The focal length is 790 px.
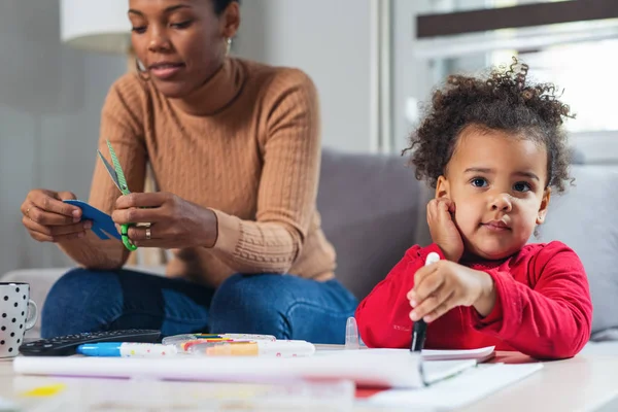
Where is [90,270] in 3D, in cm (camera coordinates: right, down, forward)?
(-38, 11, 138)

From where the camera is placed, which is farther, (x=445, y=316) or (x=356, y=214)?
(x=356, y=214)

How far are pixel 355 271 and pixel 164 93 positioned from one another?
595 mm

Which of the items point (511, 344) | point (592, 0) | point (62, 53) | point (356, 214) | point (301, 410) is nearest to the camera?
point (301, 410)

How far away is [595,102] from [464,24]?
45 cm

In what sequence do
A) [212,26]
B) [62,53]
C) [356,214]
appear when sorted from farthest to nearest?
[62,53]
[356,214]
[212,26]

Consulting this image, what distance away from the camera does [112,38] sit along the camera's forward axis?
7.88ft

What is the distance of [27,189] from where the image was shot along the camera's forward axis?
2.51m

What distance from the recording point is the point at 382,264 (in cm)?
173

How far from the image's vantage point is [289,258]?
4.56 feet

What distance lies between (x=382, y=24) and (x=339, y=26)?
0.14m

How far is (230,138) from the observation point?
1.50m

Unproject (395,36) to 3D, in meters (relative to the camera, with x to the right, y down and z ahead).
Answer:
(0.27, -0.54, 2.53)

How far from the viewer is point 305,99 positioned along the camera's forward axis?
4.87ft

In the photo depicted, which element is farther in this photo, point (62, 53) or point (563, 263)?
point (62, 53)

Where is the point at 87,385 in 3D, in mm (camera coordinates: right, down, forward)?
(-183, 148, 654)

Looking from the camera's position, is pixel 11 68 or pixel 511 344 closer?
pixel 511 344

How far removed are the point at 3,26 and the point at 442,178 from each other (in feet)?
6.09

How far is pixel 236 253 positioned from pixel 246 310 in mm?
100

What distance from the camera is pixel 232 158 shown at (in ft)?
4.91

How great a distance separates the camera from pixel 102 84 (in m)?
2.71

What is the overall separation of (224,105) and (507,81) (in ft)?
2.09

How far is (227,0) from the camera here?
57.7 inches
